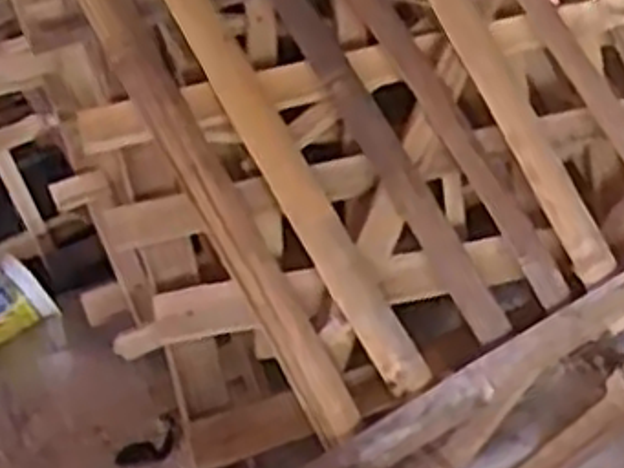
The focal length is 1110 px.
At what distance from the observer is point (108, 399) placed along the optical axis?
3.032ft

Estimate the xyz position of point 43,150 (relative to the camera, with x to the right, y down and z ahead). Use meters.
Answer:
(-0.253, -0.080, 1.078)

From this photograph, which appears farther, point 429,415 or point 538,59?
point 538,59

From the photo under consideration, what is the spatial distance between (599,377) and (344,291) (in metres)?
0.235

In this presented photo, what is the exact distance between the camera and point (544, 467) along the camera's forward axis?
0.853 meters

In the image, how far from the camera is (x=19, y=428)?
0.921 meters

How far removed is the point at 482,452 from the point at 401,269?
0.156 metres

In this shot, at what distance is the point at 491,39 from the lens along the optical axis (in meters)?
0.953

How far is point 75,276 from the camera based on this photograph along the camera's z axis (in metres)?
1.003

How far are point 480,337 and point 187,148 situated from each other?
0.275 meters

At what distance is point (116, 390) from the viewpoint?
928 mm

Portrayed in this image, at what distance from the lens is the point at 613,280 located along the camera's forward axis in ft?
2.834

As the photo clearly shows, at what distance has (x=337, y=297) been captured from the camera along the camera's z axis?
0.862 meters

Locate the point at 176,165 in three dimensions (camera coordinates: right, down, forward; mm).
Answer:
(-104, -53, 868)

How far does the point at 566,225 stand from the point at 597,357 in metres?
0.126

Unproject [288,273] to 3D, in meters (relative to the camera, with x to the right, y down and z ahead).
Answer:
(-0.018, 0.030, 0.861)

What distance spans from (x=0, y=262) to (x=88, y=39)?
8.19 inches

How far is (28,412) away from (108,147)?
227 mm

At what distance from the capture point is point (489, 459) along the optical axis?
856 millimetres

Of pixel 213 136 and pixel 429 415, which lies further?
pixel 213 136
